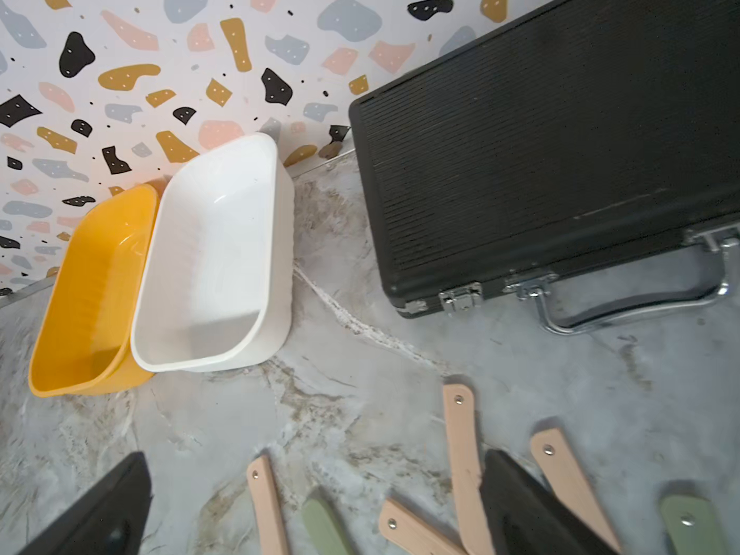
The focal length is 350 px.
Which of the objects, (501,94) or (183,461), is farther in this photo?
(183,461)

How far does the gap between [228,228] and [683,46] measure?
1.386 ft

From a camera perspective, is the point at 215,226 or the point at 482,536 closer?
the point at 482,536

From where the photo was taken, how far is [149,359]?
12.41 inches

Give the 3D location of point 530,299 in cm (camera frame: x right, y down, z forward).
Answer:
(11.8, 1.5, 28.9)

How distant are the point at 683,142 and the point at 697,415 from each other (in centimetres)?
14.8

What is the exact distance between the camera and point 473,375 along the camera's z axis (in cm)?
28.1

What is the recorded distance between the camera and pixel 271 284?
298 mm

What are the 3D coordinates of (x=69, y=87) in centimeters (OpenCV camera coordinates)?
(-31.6, -18.6, 32.4)

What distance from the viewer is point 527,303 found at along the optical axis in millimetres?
289

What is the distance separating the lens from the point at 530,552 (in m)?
0.086

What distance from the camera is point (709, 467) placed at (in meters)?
0.229

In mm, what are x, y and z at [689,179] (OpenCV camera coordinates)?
(175, -51, 225)

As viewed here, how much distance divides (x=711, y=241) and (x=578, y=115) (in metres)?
0.104

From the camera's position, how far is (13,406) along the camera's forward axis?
44.1 centimetres

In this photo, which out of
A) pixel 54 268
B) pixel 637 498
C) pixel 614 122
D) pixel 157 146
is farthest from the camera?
pixel 54 268

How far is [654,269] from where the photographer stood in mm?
274

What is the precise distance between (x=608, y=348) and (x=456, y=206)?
0.133 m

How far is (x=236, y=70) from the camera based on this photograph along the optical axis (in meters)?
0.350

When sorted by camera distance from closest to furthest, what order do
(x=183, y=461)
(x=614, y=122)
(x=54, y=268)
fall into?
1. (x=614, y=122)
2. (x=183, y=461)
3. (x=54, y=268)

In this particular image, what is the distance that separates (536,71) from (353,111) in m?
0.152

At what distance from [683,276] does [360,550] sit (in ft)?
0.918
